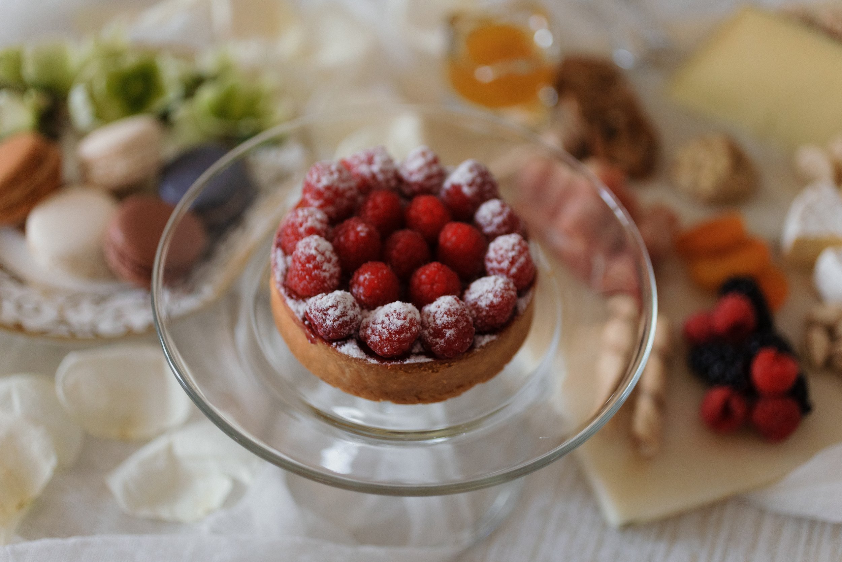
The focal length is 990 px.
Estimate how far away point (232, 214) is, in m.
0.457
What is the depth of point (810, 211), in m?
0.476
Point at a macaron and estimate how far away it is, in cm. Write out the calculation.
Location: (145, 239)
Edges: (104, 239), (206, 242)
Apparent size = sqrt((206 - 104)^2 + (242 - 239)^2) = 102 px
True size ≈ 4.5 cm
Distance = focal length * true size / apparent size = 990 * 4.5 / 102 = 43.7 cm
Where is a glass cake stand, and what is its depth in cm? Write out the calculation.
Location: (398, 432)
Edges: (152, 301), (627, 395)
Apparent size = sqrt((627 - 152)^2 + (395 - 301)^2) = 484 px
True size ≈ 18.8 cm
Distance = focal length * true size / apparent size = 990 * 18.8 / 484 = 38.5 cm
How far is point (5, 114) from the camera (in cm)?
47.2
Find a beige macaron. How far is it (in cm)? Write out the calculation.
Location: (71, 233)
Edges: (61, 275), (82, 187)
Apparent size = sqrt((82 - 61)^2 + (275 - 187)^2) = 90 px
True size ≈ 4.0 cm
Distance = focal length * true size / apparent size = 990 * 4.0 / 90 = 44.0 cm
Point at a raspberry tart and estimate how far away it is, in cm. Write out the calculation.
Location: (401, 277)
Edges: (275, 239), (530, 315)
Apparent size = sqrt((530 - 275)^2 + (315 - 239)^2) = 266 px
True size ≈ 9.7 cm
Distance = focal length * true size / apparent size = 990 * 9.7 / 266 = 36.1 cm
